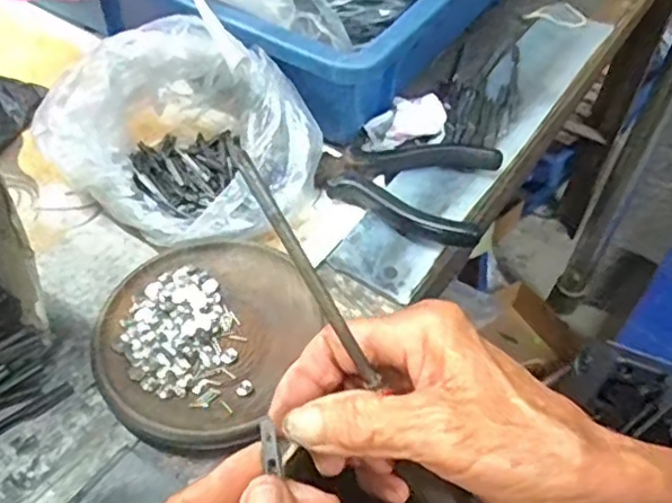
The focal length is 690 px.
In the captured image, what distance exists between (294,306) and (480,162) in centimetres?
15.1

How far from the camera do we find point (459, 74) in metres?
0.505

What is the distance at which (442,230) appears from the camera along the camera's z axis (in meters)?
0.377

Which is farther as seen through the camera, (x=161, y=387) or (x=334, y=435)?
(x=161, y=387)

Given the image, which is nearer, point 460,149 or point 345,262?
point 345,262

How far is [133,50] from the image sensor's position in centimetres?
37.5

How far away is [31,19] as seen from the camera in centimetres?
52.9

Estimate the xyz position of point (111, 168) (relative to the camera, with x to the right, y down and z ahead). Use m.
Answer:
(-0.124, -0.046, 0.384)

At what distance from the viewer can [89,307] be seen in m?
0.362

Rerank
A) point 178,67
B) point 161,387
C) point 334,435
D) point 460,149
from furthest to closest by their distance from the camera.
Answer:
1. point 460,149
2. point 178,67
3. point 161,387
4. point 334,435

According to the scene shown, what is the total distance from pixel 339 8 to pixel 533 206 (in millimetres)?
906

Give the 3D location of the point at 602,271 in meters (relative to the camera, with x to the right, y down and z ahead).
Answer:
(0.458, 0.034, 1.193)

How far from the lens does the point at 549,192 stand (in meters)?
1.278

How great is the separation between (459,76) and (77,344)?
32.0 cm

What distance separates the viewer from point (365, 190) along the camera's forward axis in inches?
15.80

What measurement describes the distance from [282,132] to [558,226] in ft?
3.263

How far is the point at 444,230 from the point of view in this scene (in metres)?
0.376

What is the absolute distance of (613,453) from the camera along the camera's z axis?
23.2 cm

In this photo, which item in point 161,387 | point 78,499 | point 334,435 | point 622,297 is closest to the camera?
point 334,435

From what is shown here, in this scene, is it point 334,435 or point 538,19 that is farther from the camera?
point 538,19

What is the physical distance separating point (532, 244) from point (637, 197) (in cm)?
34.6

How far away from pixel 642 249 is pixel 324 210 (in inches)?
47.58

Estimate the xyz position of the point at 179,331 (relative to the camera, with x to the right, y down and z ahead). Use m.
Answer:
(-0.077, 0.039, 0.344)
